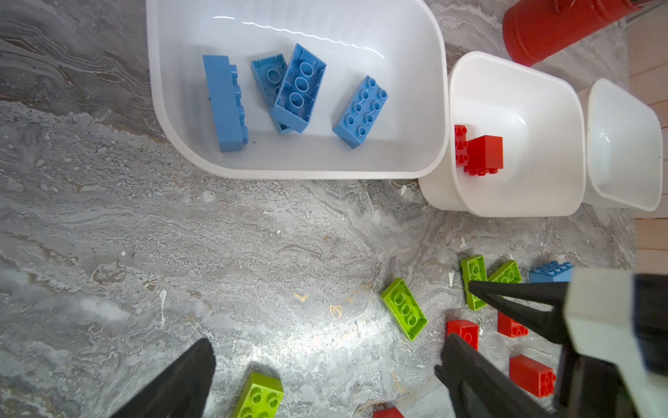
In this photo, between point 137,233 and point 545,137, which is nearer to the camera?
point 137,233

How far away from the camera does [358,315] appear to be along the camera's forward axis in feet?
0.851

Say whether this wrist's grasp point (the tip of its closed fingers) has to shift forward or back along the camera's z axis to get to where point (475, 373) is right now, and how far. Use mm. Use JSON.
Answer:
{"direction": "back", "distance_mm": 22}

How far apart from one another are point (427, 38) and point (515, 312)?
0.249m

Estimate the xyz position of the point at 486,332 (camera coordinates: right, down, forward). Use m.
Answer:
(0.225, 0.156, 0.330)

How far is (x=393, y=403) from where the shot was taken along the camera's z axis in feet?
0.893

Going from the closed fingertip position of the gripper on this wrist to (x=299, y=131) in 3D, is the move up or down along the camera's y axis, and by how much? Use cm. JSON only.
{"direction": "up", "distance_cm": 12.1}

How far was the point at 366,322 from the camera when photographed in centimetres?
26.3

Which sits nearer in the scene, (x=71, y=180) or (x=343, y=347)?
(x=71, y=180)

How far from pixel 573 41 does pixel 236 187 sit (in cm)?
47.2

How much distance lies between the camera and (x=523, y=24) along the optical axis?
0.331 meters

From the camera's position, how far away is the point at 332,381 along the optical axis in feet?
0.807

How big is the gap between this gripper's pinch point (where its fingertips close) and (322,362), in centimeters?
17.5

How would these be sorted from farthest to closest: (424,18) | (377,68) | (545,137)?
(545,137)
(377,68)
(424,18)

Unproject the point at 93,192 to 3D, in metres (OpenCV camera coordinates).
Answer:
(-0.182, -0.016, 0.181)

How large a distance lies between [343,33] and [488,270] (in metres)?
0.343

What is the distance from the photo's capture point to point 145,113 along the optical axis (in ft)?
0.638

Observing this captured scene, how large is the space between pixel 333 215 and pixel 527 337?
14.44 inches

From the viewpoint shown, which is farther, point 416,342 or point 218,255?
point 416,342

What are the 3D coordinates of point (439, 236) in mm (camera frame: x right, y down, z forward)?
(145, 28, 303)

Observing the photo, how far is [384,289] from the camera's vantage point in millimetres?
271

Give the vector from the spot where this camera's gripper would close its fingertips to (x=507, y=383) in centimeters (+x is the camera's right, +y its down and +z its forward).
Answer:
(5.2, -0.5, -2.8)

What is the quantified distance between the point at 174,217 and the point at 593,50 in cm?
74.7

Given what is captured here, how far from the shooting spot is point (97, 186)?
18.2 cm

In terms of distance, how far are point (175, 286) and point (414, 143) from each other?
0.264m

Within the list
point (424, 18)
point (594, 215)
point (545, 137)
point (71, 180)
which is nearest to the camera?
point (71, 180)

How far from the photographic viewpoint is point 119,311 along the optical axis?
0.606 ft
